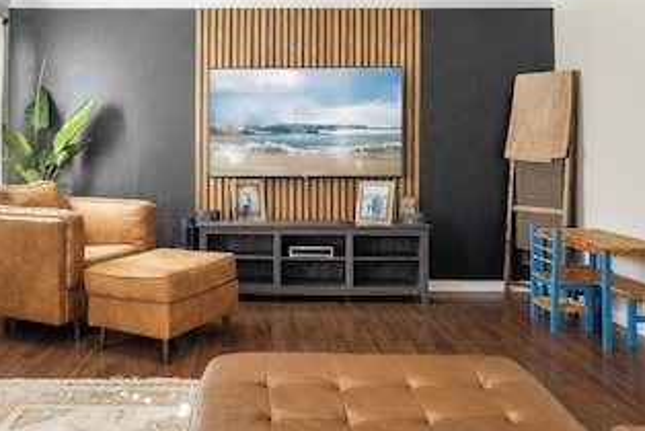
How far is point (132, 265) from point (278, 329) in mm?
1121

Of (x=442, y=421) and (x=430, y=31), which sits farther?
(x=430, y=31)

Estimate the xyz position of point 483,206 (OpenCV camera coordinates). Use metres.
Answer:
(1.31, -0.10, 5.86)

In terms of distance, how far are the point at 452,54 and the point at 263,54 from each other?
5.18 feet

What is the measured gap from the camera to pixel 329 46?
558 cm

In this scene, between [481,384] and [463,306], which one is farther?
[463,306]

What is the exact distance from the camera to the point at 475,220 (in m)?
5.86

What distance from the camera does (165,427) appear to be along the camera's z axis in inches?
110

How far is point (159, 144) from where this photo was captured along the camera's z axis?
5477 millimetres

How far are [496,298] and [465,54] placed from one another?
201 centimetres

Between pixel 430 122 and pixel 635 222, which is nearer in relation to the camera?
pixel 635 222

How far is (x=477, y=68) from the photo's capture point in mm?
5759

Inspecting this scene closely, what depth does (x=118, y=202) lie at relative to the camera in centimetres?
474

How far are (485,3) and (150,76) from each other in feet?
9.38

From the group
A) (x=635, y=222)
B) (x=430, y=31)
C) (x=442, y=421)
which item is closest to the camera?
(x=442, y=421)

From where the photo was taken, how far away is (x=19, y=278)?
386 centimetres

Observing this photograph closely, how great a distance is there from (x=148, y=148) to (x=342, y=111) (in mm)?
1650

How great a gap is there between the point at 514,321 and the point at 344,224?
1388 mm

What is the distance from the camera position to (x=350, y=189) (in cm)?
569

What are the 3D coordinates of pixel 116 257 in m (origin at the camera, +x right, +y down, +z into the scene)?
(-1.33, 0.27, 4.20)

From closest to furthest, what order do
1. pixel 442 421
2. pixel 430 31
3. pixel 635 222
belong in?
1. pixel 442 421
2. pixel 635 222
3. pixel 430 31

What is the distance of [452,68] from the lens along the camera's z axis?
5.74m

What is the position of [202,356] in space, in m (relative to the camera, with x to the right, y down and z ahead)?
(-0.69, 0.79, 3.80)
